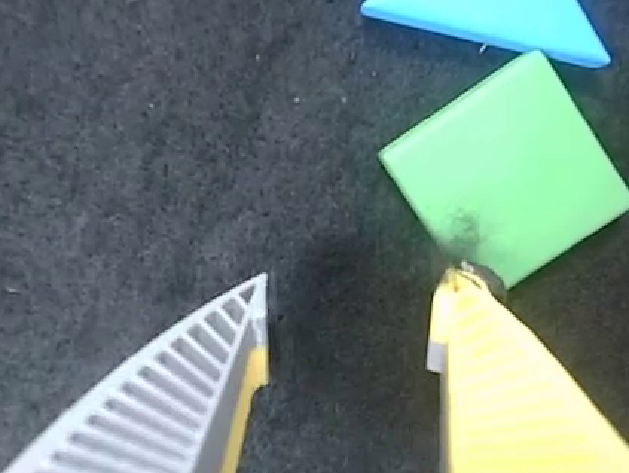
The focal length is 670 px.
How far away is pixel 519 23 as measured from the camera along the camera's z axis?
124 millimetres

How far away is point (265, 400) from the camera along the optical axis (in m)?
0.138

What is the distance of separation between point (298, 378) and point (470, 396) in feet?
0.171

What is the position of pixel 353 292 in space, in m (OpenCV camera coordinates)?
(0.008, 0.011, 0.135)

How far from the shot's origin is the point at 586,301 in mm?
137

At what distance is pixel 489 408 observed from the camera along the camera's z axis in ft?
0.295

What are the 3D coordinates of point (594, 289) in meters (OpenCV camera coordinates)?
(0.056, 0.010, 0.136)

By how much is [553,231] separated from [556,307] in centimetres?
1.8

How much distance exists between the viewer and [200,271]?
0.134 metres

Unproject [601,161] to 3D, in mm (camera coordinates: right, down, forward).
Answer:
(53, -14, 126)

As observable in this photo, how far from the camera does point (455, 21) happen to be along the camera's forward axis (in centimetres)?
12.4

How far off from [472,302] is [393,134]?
37 mm

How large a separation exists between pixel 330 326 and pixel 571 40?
0.234 ft

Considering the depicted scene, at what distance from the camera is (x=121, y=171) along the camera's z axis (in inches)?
5.18

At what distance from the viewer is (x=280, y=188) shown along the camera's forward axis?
132mm

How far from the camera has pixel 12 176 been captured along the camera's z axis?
5.19 inches

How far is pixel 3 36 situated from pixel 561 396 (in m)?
0.116

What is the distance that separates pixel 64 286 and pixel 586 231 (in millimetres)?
101
